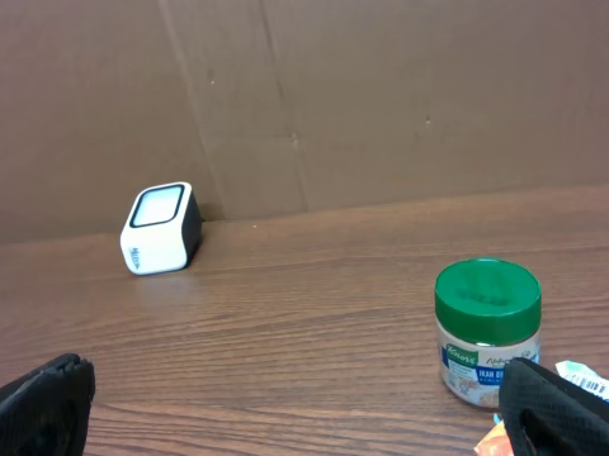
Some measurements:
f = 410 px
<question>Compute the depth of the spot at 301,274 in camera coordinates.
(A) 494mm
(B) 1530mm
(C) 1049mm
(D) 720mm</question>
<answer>(A)</answer>
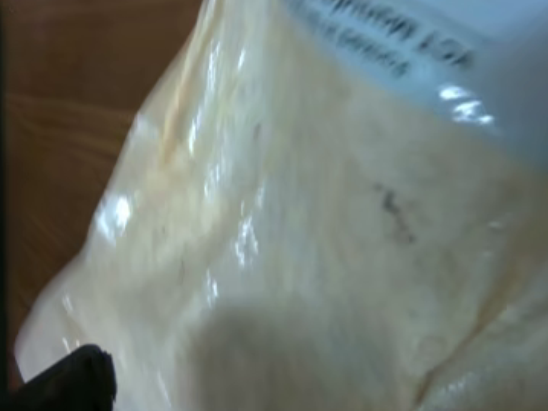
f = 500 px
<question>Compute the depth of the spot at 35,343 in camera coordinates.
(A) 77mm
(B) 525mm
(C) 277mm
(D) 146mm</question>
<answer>(C)</answer>
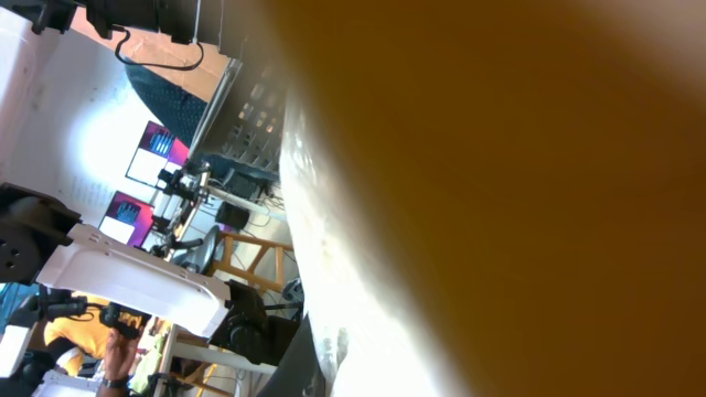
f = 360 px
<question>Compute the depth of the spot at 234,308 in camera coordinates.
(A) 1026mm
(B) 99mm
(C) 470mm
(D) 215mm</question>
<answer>(C)</answer>
